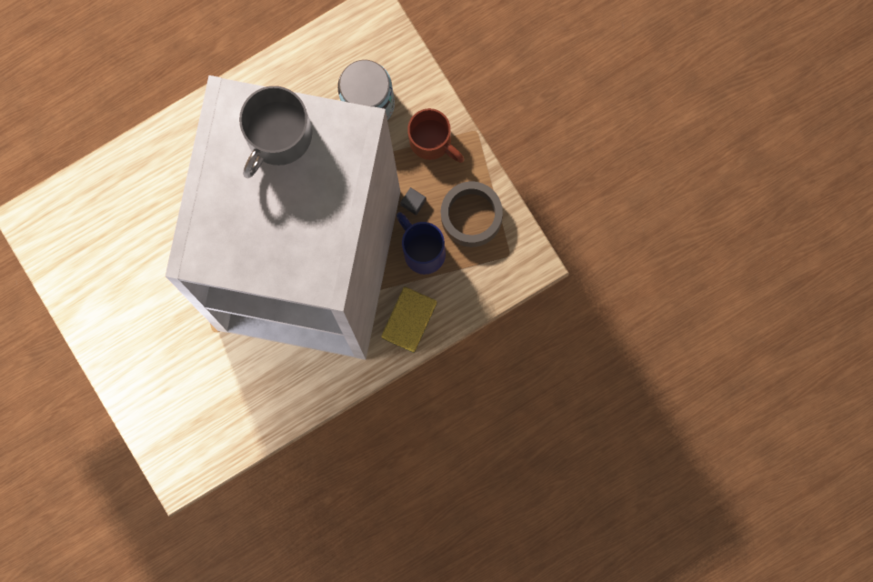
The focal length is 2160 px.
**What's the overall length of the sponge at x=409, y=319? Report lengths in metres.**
0.09 m end to end.

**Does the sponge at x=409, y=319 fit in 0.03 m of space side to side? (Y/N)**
N

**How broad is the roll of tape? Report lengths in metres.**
Best guess: 0.10 m.

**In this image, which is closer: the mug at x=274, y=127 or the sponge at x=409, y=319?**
Pretty sure it's the mug.

